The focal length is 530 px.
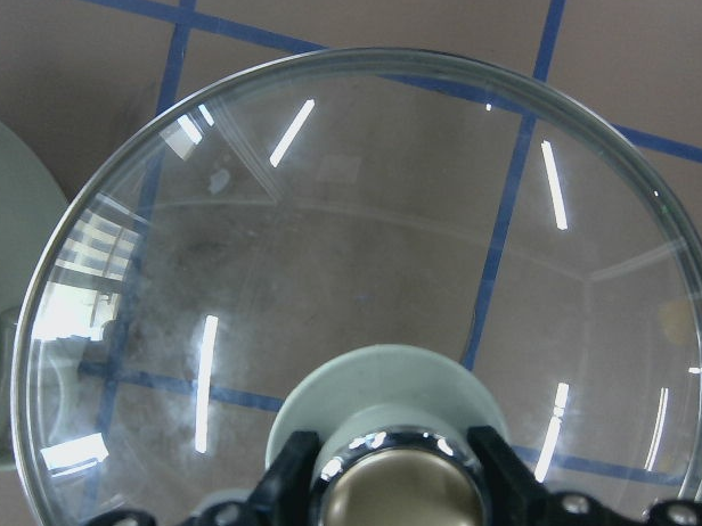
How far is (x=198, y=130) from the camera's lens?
0.612ft

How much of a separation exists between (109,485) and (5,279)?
7.12 inches

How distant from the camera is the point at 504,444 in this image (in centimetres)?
13.9

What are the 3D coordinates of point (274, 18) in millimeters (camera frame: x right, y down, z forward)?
(-49, -156, 335)

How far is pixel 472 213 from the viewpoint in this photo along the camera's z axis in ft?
1.156

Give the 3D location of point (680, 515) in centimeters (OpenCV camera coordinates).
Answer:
(6.3, 4.8, 10.0)

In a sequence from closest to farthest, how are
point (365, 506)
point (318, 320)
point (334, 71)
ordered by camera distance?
point (365, 506) → point (334, 71) → point (318, 320)

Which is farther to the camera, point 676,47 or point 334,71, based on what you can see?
point 676,47

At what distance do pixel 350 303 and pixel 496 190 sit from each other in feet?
0.395

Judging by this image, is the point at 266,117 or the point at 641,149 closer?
the point at 266,117

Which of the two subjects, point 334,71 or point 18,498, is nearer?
point 334,71

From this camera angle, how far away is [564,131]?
0.170 meters

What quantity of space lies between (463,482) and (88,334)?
144mm

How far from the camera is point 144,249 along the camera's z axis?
8.00 inches

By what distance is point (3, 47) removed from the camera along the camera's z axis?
32.1 centimetres

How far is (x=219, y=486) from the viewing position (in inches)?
9.51

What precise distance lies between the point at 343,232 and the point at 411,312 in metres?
0.078

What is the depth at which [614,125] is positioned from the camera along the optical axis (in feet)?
1.198

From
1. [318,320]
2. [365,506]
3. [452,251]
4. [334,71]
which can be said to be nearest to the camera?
[365,506]

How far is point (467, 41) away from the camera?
352 millimetres

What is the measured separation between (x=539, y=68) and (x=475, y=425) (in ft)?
0.966

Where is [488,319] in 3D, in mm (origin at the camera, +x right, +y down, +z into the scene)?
(99, 41, 381)

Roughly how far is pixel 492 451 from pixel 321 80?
0.129m
